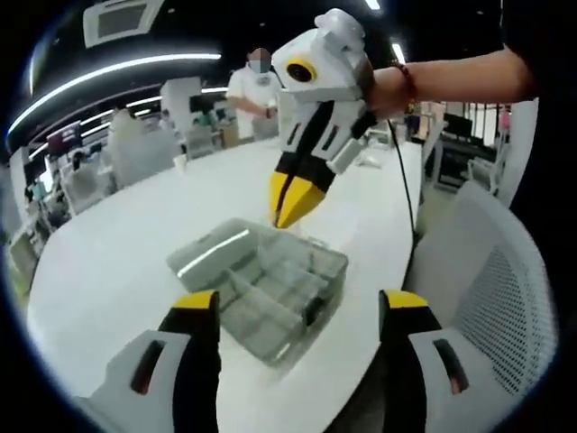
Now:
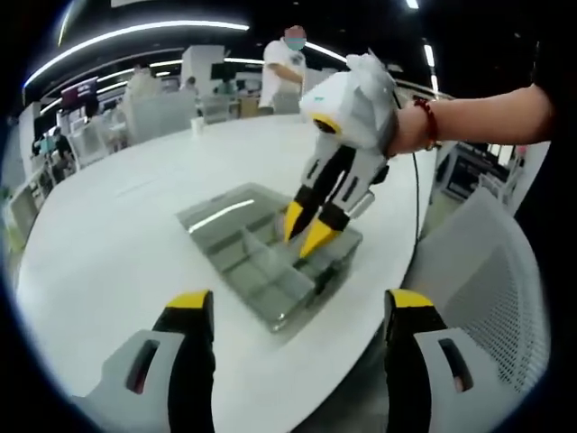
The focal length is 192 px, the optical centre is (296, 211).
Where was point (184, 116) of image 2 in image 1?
[168, 155]
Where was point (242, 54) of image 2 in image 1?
[218, 83]
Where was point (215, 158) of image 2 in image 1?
[200, 195]
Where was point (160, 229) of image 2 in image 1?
[153, 275]
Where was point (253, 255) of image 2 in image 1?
[241, 294]
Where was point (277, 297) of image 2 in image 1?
[270, 330]
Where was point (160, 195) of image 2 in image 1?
[150, 239]
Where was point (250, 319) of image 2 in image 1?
[245, 357]
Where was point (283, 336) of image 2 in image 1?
[279, 371]
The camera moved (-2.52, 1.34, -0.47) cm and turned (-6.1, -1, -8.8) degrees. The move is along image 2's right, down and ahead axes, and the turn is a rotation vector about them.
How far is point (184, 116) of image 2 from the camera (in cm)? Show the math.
Match in image 1: (168, 155)
Lens distortion: too large to triangulate
Depth: about 102.2 cm
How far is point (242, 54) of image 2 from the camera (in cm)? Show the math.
Match in image 1: (218, 83)
Lens distortion: too large to triangulate
Depth: about 368.9 cm
